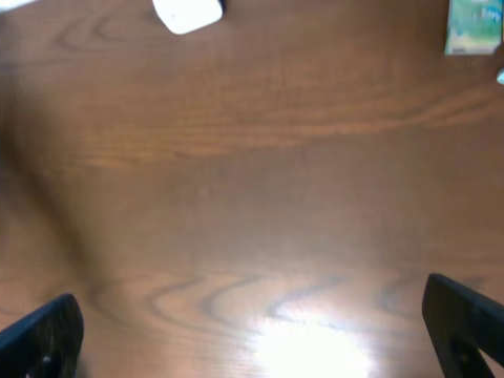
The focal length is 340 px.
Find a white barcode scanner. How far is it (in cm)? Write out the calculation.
Position in the image: (194, 17)
Edges: (160, 17), (221, 17)
Span in the image = 221 - 160 = 61 px
Actual span: about 8.9 cm
Depth = focal length * actual span / span in the image = 340 * 8.9 / 61 = 49.6 cm
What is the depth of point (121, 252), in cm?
55.2
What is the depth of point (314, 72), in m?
0.469
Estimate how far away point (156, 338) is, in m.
0.519
